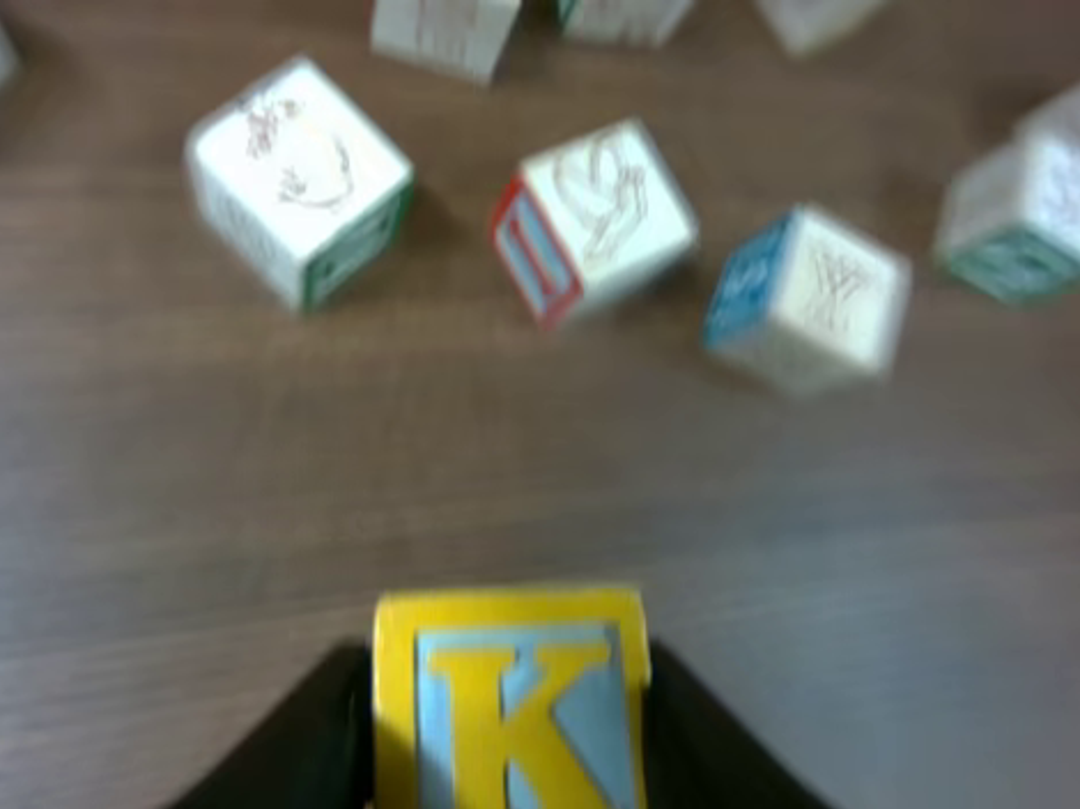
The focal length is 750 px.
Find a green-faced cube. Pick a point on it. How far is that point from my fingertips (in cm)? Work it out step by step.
Where the fingertips would meet: pixel (504, 679), depth ~ 9.5 cm
Green-faced cube: pixel (1032, 226), depth ~ 19.2 cm
Forward = object depth - fingertip depth = 19.2 - 9.5 = 9.7 cm
Right of the fingertips ~ 13.6 cm
Down from the fingertips ~ -8.3 cm
Distance = sqrt(forward**2 + right**2 + down**2) = sqrt(9.7**2 + 13.6**2 + (-8.3)**2) = 18.7 cm
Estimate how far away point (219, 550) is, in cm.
14.8
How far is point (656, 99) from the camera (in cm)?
20.0
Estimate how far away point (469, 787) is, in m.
0.076
